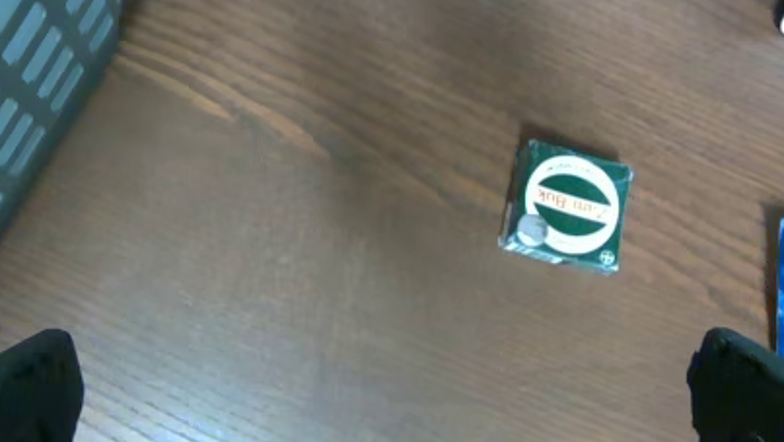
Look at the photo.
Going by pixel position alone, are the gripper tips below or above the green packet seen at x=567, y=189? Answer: In the picture, the gripper tips are below the green packet seen at x=567, y=189.
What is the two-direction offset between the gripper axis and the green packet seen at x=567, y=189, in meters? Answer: Shift 0.106m to the right and 0.109m down.
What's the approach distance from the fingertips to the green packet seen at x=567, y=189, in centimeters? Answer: 24.0cm forward.
